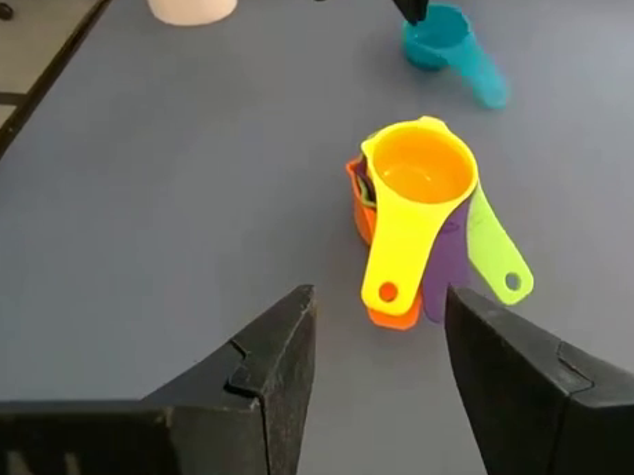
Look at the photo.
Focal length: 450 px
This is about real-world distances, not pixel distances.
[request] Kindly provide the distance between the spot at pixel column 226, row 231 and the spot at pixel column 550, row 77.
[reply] roughly 35.5 cm
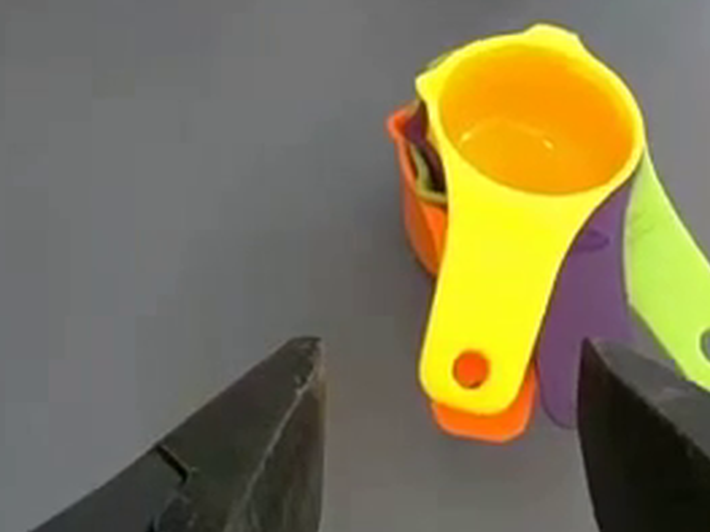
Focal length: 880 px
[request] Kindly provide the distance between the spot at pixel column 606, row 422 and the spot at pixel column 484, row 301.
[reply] roughly 15.8 cm
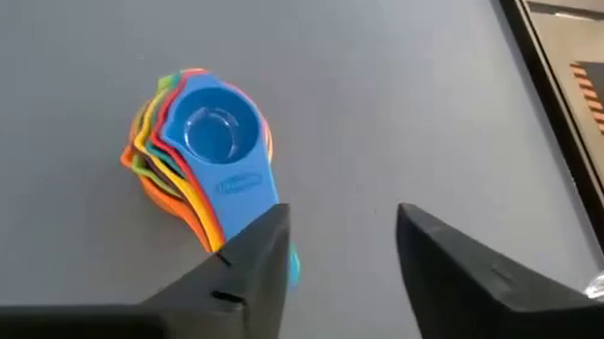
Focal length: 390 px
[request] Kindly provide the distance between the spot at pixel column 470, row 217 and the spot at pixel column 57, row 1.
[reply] roughly 38.0 cm
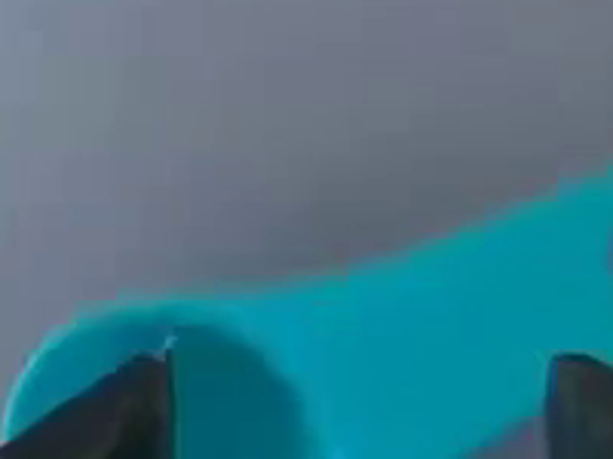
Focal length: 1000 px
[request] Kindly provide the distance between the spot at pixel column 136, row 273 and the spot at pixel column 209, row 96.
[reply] roughly 4.2 cm
